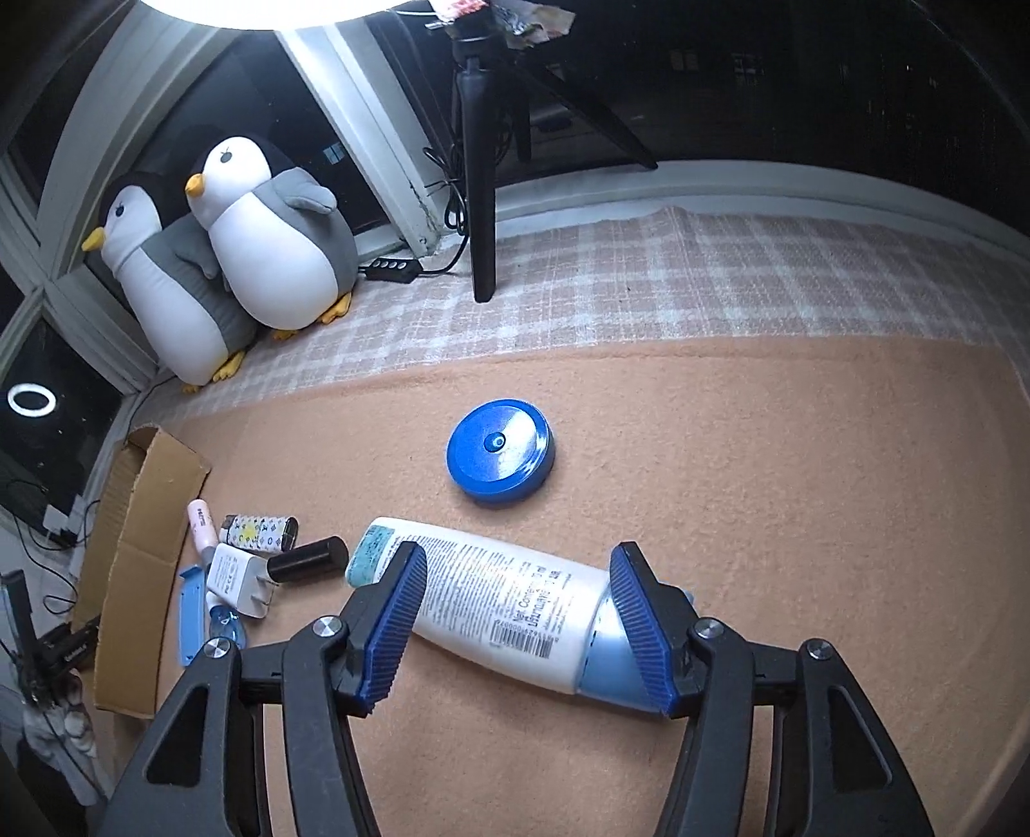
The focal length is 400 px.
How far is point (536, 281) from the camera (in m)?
0.256
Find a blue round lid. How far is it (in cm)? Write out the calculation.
Location: (502, 445)
Edge pixels: (459, 485), (543, 418)
Apparent span = √((543 - 459)² + (485 - 418)²) = 107 px
Actual span ≈ 4.8 cm
Distance from the camera = focal length × actual span / apparent span = 400 × 4.8 / 107 = 17.9 cm
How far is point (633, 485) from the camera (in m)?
0.163
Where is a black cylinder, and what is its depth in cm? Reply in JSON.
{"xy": [323, 556], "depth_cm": 17.7}
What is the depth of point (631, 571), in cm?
9.8
